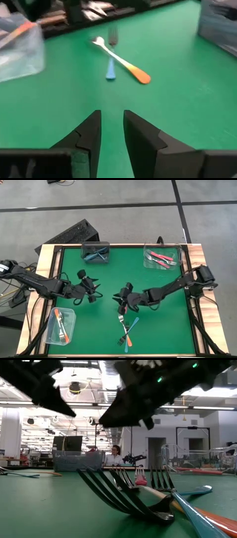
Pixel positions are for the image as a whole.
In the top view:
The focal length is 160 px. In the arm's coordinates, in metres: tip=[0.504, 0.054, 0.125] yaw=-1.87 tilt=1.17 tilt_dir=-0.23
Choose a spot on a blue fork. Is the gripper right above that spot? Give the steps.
Blue fork: pixel (109, 69)
Where the gripper would land: (123, 176)
Error right in the picture: about -0.005 m
Error up in the picture: about 0.197 m
Picture right, in the arm's axes = (cos(yaw), sin(yaw)) = (cos(-1.87), sin(-1.87)) = (-0.295, -0.956)
Picture up, in the arm's axes = (-sin(yaw), cos(yaw)) = (0.956, -0.295)
Move = error right * picture right + error up * picture up = -0.005 * (-0.295, -0.956) + 0.197 * (0.956, -0.295) = (0.190, -0.053) m
New position = tip + move = (0.504, 0.054) + (0.190, -0.053) = (0.694, 0.001) m
Distance to move = sqrt(0.190^2 + (-0.053)^2) = 0.197 m
Lined up (within 0.02 m)? 0.197 >= 0.02, so no
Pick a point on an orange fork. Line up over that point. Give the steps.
Orange fork: pixel (127, 65)
Where the gripper would land: (123, 176)
Error right in the picture: about 0.030 m
Error up in the picture: about 0.201 m
Picture right, in the arm's axes = (cos(yaw), sin(yaw)) = (cos(-1.87), sin(-1.87)) = (-0.295, -0.956)
Picture up, in the arm's axes = (-sin(yaw), cos(yaw)) = (0.956, -0.295)
Move = error right * picture right + error up * picture up = 0.030 * (-0.295, -0.956) + 0.201 * (0.956, -0.295) = (0.183, -0.088) m
New position = tip + move = (0.504, 0.054) + (0.183, -0.088) = (0.687, -0.034) m
Distance to move = sqrt(0.183^2 + (-0.088)^2) = 0.203 m
Lined up before moving (within 0.02 m)? 0.203 >= 0.02, so no
